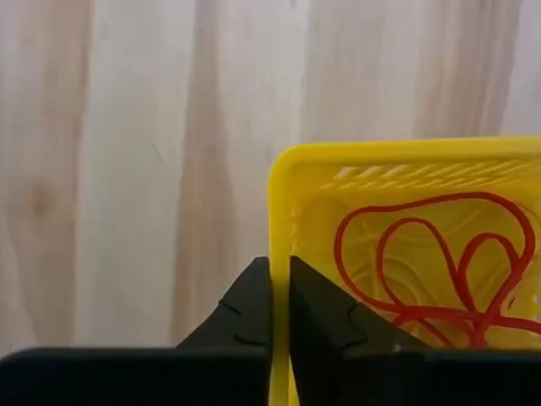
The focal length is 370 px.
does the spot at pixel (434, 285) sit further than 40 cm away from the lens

No.

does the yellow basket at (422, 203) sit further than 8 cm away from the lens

Yes.

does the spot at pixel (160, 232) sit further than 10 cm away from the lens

Yes.

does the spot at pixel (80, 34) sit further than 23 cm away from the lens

No.

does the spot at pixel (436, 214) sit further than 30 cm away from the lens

No.

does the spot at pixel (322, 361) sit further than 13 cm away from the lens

No.

